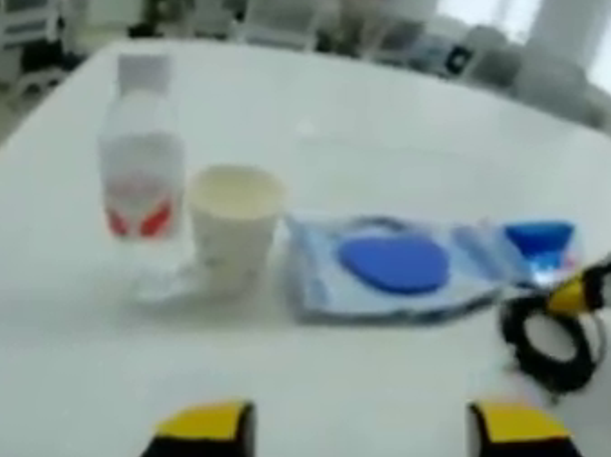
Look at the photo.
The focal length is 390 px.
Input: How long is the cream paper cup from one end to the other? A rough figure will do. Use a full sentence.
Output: The true length of the cream paper cup, not its pixel size, is 4 inches.
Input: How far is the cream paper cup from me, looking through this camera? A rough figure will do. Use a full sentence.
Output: From the look of it, the cream paper cup is 10 inches from the camera.
